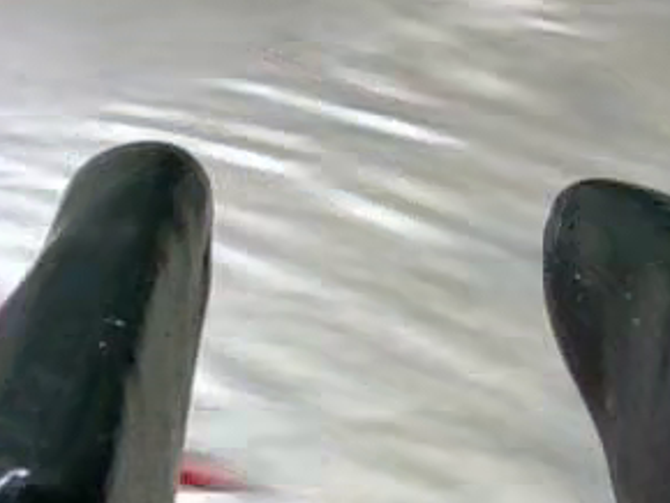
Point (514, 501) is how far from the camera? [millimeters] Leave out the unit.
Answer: 329
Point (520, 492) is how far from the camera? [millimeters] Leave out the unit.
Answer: 331
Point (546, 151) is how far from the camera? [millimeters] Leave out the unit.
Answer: 515
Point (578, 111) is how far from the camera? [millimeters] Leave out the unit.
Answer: 544
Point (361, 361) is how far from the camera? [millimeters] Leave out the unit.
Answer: 405
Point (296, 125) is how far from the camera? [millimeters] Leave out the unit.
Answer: 600
